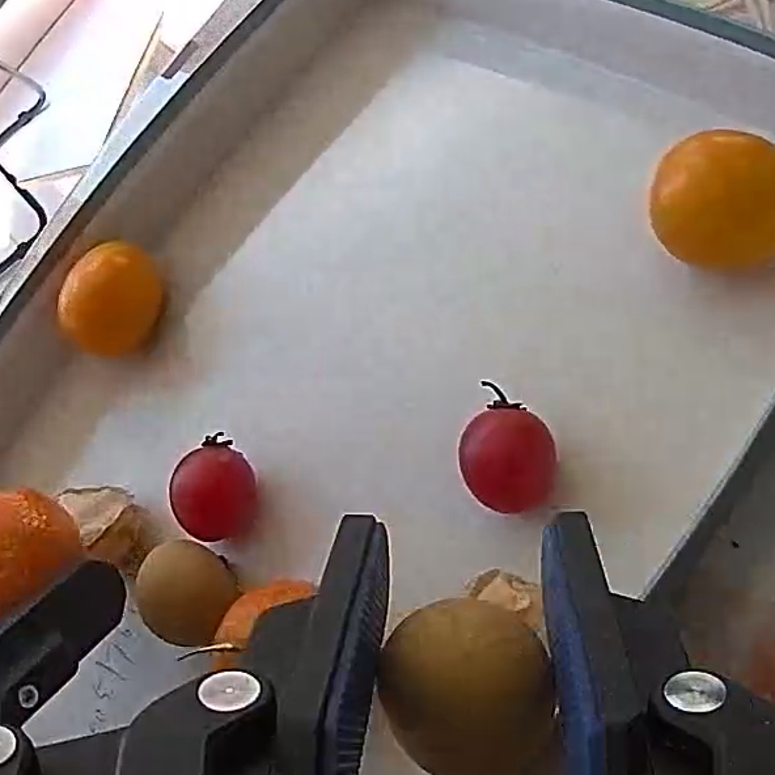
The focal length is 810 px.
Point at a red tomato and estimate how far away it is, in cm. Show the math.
Location: (504, 449)
Edges: (488, 507), (527, 410)
Span in pixels = sqrt((527 - 488)**2 + (507 - 410)**2) = 105 px
Real span ~ 2.3 cm
Distance = focal length * real span / span in pixels = 810 * 2.3 / 105 = 17.7 cm
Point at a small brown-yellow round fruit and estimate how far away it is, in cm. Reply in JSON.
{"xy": [460, 668], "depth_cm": 10.2}
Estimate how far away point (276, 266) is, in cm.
24.1
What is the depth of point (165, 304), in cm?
25.1
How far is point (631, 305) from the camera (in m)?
0.196
